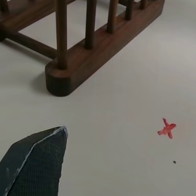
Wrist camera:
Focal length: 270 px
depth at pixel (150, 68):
0.255 m.
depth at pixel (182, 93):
0.232 m.
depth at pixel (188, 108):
0.218 m.
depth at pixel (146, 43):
0.288 m.
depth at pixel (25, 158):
0.071 m.
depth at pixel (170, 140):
0.191 m.
